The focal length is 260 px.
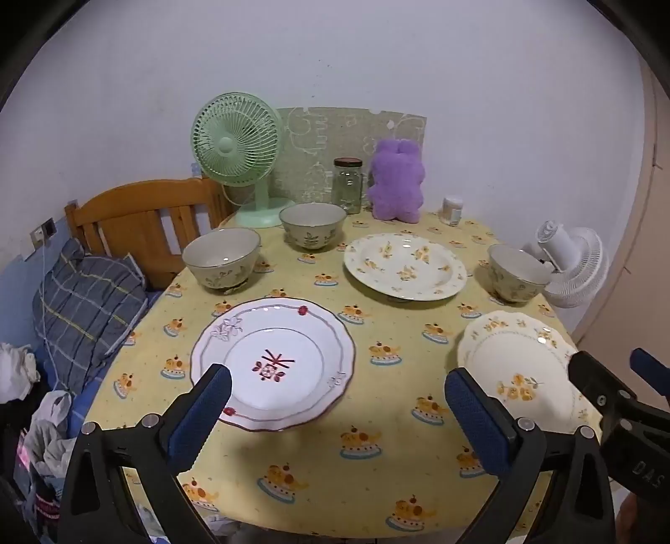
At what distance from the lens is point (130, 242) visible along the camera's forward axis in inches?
30.33

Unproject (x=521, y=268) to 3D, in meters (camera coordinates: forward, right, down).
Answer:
(0.390, 0.342, -0.045)

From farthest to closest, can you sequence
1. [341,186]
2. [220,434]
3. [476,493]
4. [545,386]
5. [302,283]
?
1. [341,186]
2. [302,283]
3. [545,386]
4. [220,434]
5. [476,493]

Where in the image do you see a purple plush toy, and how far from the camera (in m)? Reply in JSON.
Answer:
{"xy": [397, 183], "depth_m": 0.568}

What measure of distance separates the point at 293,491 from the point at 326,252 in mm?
398

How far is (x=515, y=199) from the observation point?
0.645m

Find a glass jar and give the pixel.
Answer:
[348, 183]

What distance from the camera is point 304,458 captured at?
0.646ft

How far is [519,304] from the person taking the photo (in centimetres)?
37.8

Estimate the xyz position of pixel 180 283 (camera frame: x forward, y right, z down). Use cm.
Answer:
(38.8, -27.3, -1.5)

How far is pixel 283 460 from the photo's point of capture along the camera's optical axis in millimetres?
193

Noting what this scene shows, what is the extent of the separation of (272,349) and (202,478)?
17.1 centimetres

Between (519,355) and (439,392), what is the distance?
136mm

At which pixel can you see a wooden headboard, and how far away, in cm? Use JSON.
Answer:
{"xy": [142, 221], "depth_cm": 72.2}

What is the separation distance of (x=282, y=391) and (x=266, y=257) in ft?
0.941

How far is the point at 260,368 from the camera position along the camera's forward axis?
0.883ft

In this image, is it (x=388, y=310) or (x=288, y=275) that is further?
(x=288, y=275)

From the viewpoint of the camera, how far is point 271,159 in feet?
1.514

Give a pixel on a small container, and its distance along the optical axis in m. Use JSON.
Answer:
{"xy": [452, 209], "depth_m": 0.601}

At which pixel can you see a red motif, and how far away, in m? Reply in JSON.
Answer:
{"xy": [272, 362], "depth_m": 0.277}

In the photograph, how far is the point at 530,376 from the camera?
25.2 cm

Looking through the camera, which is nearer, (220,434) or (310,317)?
(220,434)

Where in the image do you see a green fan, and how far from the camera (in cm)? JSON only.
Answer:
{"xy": [239, 150], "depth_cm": 42.5}
